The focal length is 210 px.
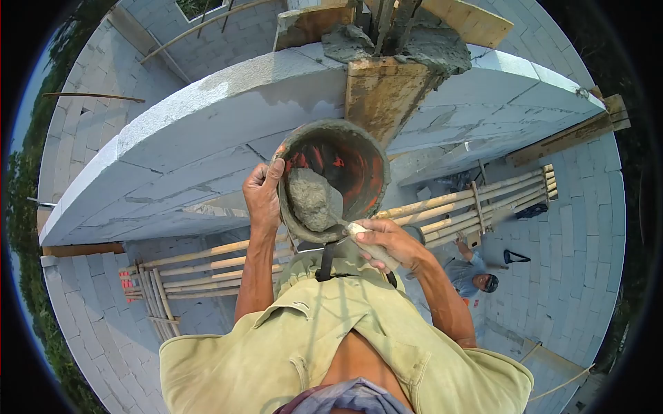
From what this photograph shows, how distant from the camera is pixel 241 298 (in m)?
0.36

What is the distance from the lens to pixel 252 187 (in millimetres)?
349

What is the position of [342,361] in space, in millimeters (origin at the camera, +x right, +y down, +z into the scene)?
(11, 168, 184)

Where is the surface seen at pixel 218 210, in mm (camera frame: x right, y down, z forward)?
(-913, 41, 1528)

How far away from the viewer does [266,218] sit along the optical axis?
348mm

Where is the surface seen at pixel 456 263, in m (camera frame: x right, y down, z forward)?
(1.327, 0.621, 1.945)

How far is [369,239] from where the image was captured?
14.08 inches

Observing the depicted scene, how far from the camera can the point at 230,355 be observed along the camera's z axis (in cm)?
19.1

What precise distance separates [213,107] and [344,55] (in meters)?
0.23

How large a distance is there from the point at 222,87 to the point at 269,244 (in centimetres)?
29.2

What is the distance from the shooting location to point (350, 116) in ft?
1.42

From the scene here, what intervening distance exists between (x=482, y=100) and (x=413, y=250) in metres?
0.53

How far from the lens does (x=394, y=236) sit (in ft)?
1.13

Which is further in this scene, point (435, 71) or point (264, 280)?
point (264, 280)

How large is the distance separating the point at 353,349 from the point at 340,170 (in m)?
0.43

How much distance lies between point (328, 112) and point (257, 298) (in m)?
0.41

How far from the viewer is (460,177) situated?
293.9 centimetres

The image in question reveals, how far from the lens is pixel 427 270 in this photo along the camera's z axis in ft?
1.15

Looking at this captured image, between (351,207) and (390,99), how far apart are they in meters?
0.26
